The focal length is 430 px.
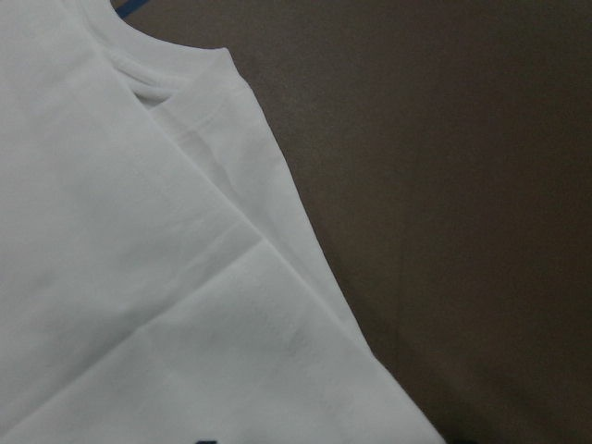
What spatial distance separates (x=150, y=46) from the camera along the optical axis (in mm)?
230

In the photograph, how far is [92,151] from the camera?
20.8 centimetres

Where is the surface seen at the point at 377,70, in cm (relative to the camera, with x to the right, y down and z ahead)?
(3.9, -7.2, 20.5)

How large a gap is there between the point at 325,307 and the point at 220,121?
10.0cm

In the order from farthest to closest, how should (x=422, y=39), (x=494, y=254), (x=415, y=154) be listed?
(x=422, y=39) > (x=415, y=154) > (x=494, y=254)

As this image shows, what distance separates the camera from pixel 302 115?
0.203 m

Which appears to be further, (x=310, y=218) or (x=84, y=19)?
(x=84, y=19)

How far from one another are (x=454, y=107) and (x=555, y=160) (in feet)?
0.154

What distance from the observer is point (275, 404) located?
6.16 inches

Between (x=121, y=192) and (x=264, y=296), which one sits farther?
(x=121, y=192)

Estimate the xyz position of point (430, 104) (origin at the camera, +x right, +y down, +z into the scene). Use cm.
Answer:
(6.1, -5.3, 19.4)

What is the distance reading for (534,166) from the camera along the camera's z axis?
176 mm

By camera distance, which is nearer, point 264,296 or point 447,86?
point 264,296

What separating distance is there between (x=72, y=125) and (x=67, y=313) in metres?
0.095

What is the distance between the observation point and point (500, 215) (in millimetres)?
171

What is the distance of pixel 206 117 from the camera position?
0.204 metres

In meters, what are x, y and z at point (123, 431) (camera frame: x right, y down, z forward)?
(-0.066, 0.080, 0.162)

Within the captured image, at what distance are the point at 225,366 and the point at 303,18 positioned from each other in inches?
6.91

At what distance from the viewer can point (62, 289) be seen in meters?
0.186

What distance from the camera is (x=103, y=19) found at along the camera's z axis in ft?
0.798

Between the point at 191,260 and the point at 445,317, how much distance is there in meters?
0.105

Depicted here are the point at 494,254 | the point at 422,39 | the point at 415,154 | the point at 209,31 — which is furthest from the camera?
the point at 209,31

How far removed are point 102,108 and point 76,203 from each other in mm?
52
